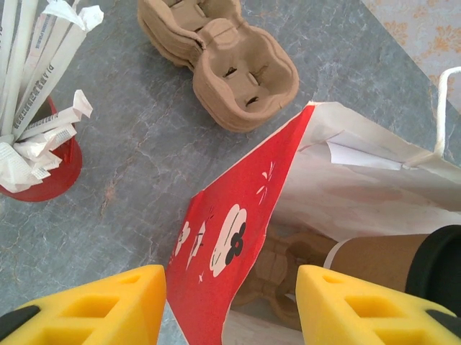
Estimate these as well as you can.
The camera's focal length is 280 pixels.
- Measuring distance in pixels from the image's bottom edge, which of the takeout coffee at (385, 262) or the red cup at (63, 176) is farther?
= the red cup
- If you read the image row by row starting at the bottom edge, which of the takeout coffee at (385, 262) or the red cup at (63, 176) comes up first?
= the takeout coffee
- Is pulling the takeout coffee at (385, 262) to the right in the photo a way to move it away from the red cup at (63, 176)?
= yes
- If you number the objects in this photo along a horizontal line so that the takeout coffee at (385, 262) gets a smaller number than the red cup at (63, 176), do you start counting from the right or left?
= right
